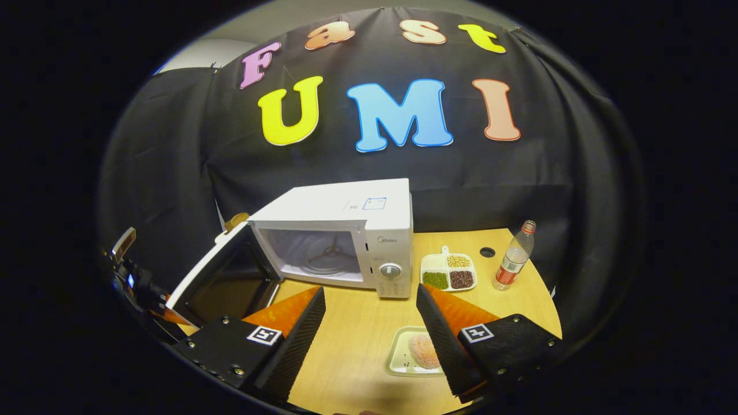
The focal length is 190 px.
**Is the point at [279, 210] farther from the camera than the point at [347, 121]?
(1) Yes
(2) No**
(2) No

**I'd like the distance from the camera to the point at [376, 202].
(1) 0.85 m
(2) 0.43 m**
(2) 0.43 m

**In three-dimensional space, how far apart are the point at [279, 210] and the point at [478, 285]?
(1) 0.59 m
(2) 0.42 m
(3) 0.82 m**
(1) 0.59 m

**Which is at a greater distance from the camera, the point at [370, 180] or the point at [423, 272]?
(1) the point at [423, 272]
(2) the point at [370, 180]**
(2) the point at [370, 180]

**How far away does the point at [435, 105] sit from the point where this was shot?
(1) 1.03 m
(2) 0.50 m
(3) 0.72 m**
(2) 0.50 m

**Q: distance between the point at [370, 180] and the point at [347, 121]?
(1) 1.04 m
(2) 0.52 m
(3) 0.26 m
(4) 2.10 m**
(3) 0.26 m

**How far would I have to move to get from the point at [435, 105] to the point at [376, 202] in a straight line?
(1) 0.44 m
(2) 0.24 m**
(1) 0.44 m

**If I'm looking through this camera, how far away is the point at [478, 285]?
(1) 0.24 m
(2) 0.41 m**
(2) 0.41 m

